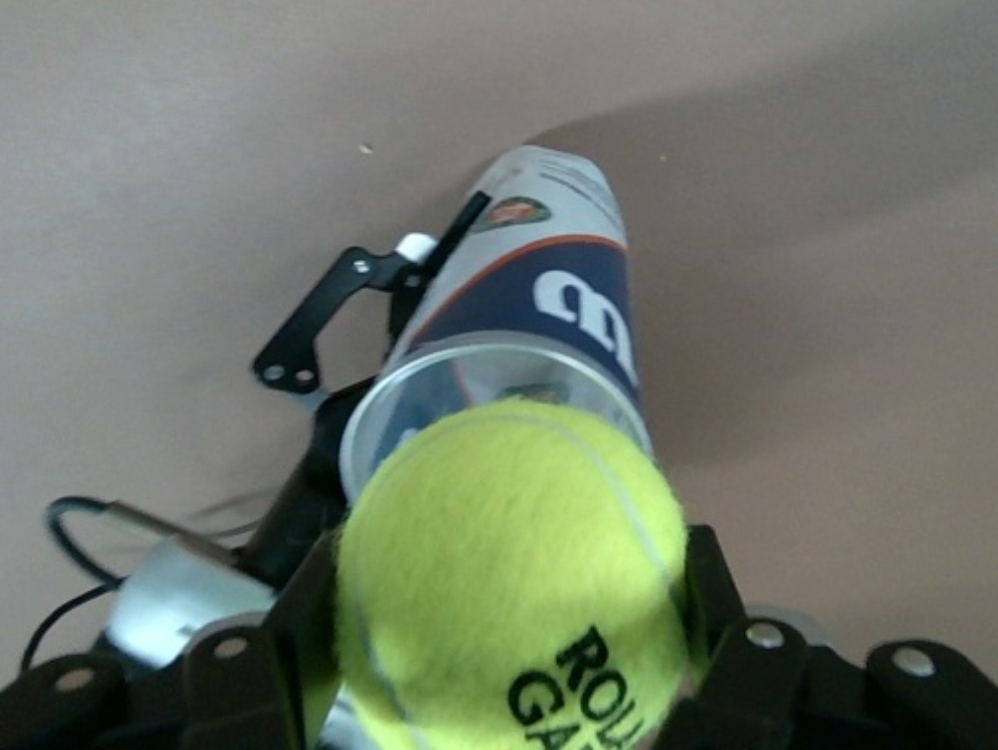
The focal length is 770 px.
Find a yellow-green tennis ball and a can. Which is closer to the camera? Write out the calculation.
Yellow-green tennis ball: pixel (509, 609), depth: about 12.1 cm
Can: pixel (521, 313), depth: about 18.5 cm
Depths: 12.1 < 18.5
Closer: yellow-green tennis ball
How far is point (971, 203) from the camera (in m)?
0.37
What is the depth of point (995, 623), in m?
0.48
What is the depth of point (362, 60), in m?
0.36
